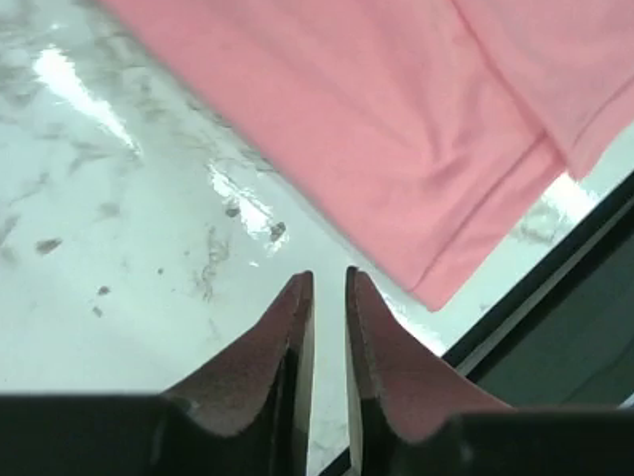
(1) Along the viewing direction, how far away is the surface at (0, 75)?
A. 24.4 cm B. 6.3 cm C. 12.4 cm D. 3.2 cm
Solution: A. 24.4 cm
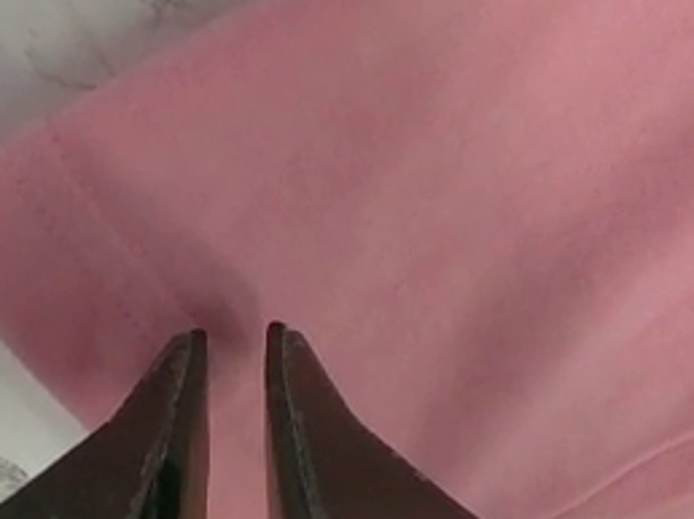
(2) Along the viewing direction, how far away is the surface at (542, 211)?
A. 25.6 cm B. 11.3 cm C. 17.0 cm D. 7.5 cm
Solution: C. 17.0 cm
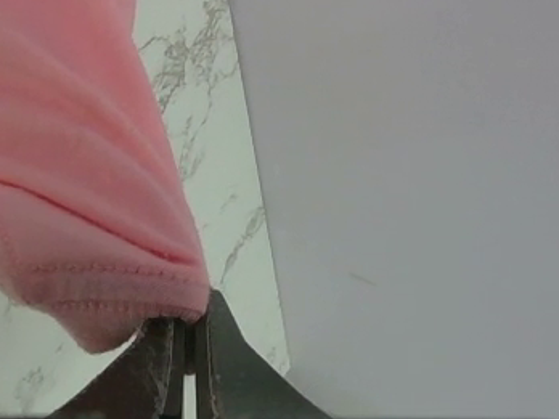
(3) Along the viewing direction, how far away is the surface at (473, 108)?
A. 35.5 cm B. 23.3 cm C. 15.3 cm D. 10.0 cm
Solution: A. 35.5 cm
